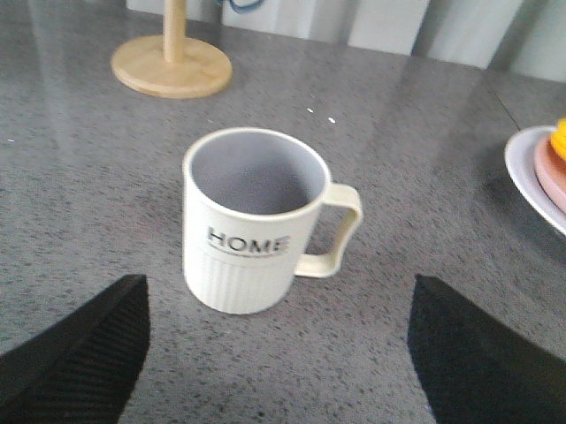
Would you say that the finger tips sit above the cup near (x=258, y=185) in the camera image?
No.
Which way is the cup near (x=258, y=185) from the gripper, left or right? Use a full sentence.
For alignment with the cup near (x=258, y=185), the direction of travel is left.
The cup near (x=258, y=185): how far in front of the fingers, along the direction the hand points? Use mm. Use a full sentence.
For the fingertips to be even with the cup near (x=258, y=185), the arm must advance 190 millimetres.
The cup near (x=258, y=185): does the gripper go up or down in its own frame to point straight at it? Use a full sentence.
In gripper coordinates, pointing straight at the cup near (x=258, y=185) requires the gripper to move down.
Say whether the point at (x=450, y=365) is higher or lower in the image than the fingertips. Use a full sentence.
The point at (x=450, y=365) is lower in the image.
